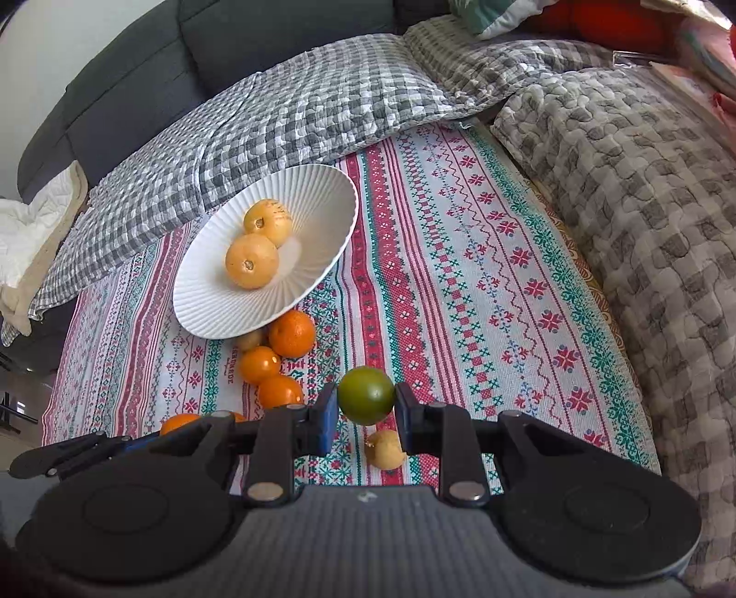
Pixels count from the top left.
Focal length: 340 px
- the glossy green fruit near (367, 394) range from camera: 132 mm
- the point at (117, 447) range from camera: 172 mm
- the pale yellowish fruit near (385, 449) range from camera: 189 mm
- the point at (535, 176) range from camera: 283 mm
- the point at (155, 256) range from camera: 465 mm
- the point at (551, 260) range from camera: 227 mm
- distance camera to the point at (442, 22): 529 mm
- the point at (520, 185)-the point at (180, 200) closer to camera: The point at (520, 185)
